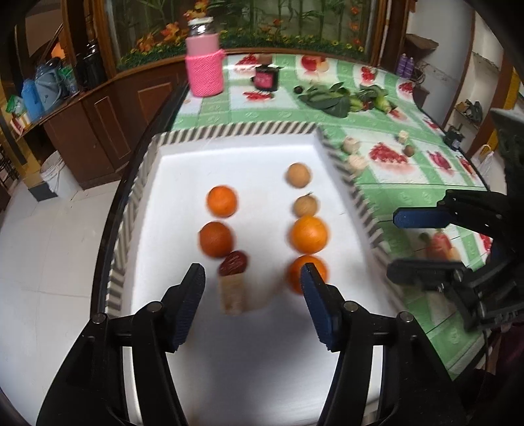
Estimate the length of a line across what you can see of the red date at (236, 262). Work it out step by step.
Actual span: about 2.2 cm
Opposite edges: (220, 265), (247, 261)
Apparent span = sqrt((247 - 220)^2 + (265 - 261)^2) = 27 px
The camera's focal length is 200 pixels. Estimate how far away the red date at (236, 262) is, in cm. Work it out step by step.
Depth = focal length * actual span / apparent span = 200 * 2.2 / 27 = 16.3 cm
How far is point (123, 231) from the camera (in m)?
0.151
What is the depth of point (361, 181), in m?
0.238
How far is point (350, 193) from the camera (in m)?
0.192
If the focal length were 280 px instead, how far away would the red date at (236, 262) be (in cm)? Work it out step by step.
Depth = focal length * actual span / apparent span = 280 * 2.2 / 27 = 22.8 cm
